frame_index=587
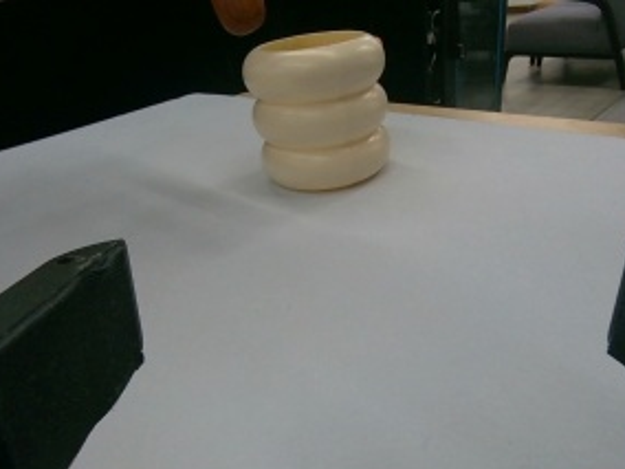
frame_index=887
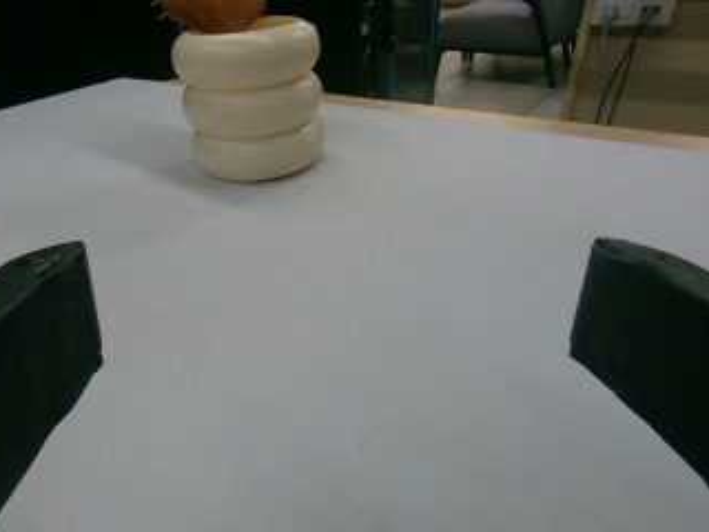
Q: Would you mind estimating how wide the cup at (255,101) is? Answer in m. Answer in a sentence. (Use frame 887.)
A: The physical width of the cup at (255,101) comes out to 0.10 metres.
